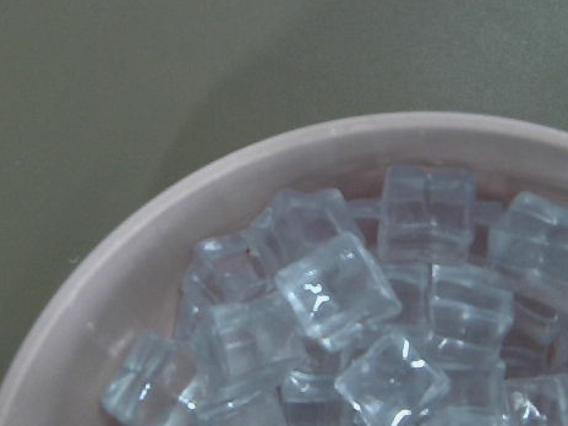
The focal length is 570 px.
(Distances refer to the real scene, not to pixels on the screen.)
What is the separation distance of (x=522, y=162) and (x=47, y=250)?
0.180 meters

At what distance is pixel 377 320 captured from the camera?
0.157 metres

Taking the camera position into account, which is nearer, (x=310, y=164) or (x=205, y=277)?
(x=310, y=164)

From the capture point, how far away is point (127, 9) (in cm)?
22.4

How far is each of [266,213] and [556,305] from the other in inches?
3.28

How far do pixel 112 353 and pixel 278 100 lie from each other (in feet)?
0.367

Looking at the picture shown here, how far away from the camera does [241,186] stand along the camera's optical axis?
0.137 m

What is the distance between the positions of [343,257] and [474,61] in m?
0.110

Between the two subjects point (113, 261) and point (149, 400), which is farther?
point (149, 400)

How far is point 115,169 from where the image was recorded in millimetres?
225

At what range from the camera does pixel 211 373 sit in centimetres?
15.8

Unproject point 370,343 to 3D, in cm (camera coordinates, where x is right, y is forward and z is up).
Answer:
(2.4, 16.0, -3.7)

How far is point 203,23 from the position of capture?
0.727ft

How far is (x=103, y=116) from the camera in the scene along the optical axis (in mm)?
225

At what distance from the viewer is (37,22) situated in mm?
227

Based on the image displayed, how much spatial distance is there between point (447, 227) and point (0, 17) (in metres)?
0.193

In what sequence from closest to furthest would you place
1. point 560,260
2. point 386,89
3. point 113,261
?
point 113,261, point 560,260, point 386,89

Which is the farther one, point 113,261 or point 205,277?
point 205,277

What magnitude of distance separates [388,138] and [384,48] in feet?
0.338

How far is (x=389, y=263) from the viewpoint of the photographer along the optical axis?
6.20 inches

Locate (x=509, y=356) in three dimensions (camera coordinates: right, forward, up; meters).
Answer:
(0.066, 0.163, -0.042)

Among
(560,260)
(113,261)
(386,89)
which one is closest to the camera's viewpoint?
(113,261)

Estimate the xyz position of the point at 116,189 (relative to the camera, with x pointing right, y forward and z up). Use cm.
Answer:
(-6.6, 22.5, 0.9)
